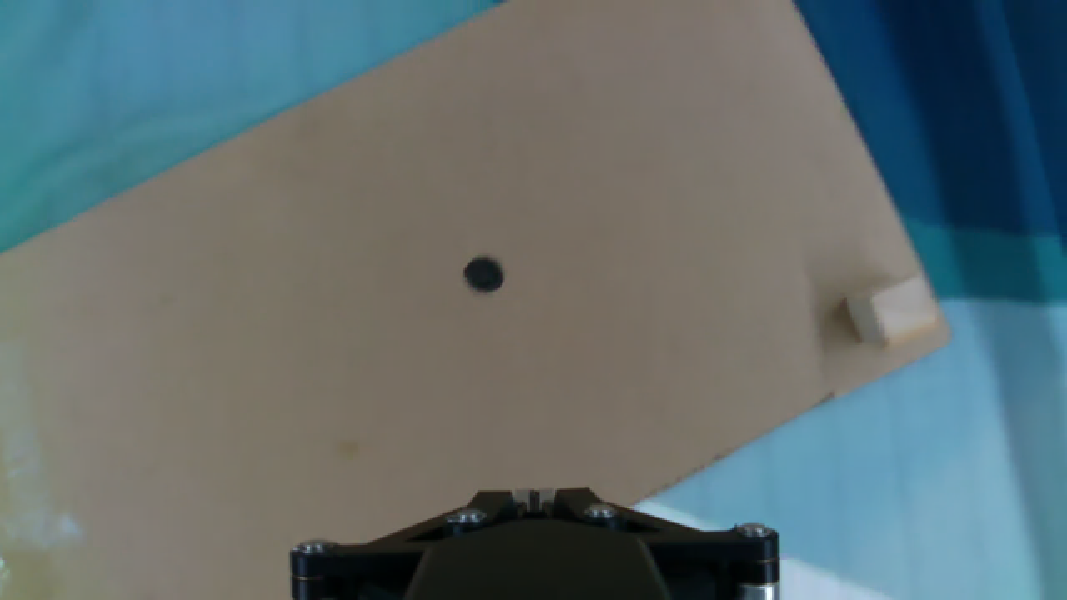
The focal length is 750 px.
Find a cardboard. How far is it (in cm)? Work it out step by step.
Position in the image: (287, 389)
Opposite edges: (63, 502), (847, 116)
Apparent size = √((847 − 63)² + (502 − 116)²) = 874 px
Actual size ≈ 50.3 cm
Distance = focal length × actual size ÷ apparent size = 750 × 50.3 ÷ 874 = 43.2 cm
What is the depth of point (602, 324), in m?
0.440
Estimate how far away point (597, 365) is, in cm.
44.0
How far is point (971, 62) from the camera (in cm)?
42.8
